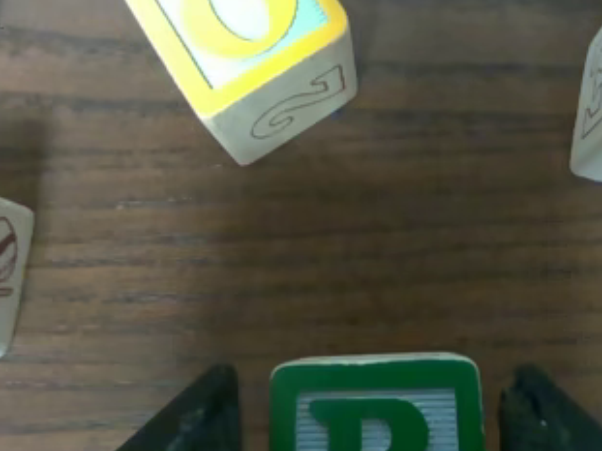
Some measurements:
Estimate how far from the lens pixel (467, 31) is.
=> approximately 12.8cm
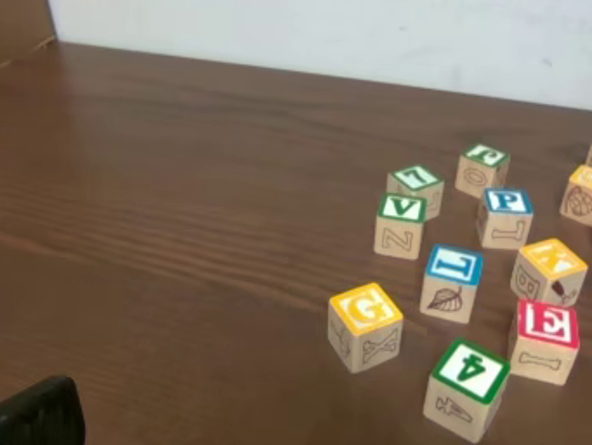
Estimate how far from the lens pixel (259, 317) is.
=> approximately 33.4cm
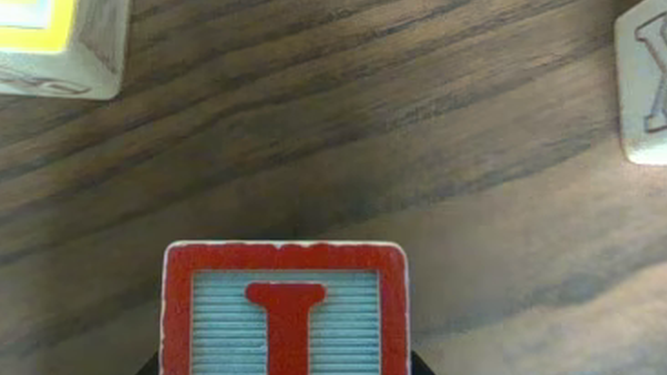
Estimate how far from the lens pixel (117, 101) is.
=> approximately 11.1cm
